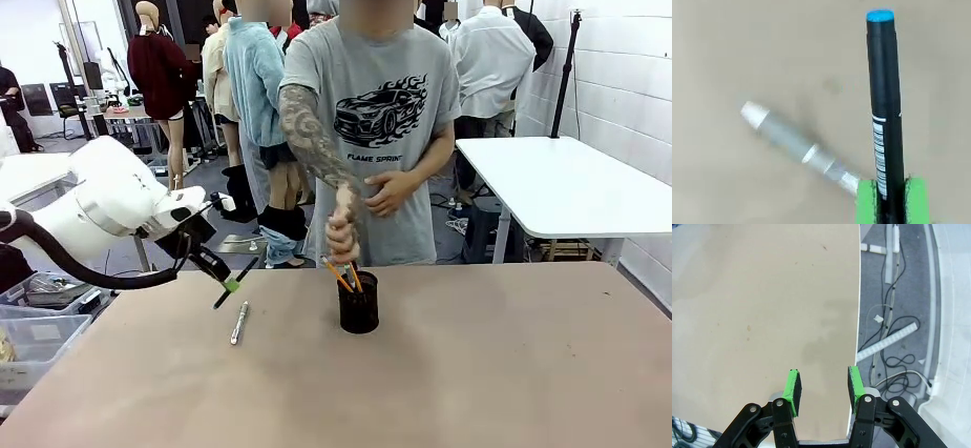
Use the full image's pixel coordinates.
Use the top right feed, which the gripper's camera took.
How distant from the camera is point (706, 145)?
259 millimetres

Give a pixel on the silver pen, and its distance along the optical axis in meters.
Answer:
(799, 144), 0.251 meters

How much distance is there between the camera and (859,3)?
268 mm

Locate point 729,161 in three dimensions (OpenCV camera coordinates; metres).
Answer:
(-0.061, 0.033, 0.258)

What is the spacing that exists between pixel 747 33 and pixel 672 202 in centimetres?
12.5

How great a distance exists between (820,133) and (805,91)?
0.03 metres

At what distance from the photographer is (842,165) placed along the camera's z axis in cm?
25.9

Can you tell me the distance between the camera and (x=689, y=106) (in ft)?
0.85

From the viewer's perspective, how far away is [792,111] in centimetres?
26.2

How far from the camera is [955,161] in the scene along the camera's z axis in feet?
0.86

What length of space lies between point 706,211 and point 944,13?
21.4 centimetres

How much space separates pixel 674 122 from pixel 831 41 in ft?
0.39

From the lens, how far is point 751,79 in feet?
0.86

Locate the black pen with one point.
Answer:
(884, 109)

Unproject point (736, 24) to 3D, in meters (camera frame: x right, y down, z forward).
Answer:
(-0.059, -0.059, 0.265)

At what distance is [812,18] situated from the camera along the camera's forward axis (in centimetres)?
26.6
